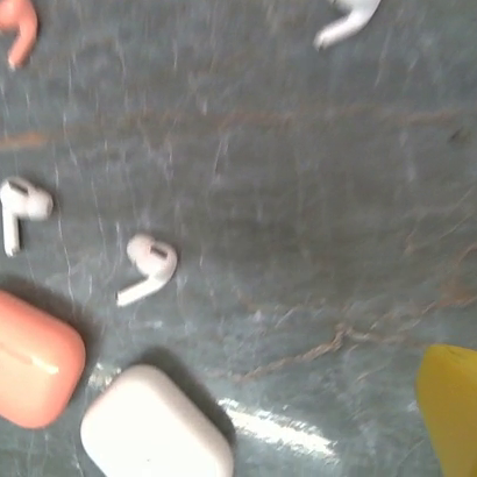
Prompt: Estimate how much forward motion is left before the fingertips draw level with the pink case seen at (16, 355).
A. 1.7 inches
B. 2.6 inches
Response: B

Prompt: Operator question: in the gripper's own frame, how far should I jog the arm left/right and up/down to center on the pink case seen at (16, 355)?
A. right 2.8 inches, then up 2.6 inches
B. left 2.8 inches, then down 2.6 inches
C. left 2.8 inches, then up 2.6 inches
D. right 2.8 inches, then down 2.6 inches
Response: B

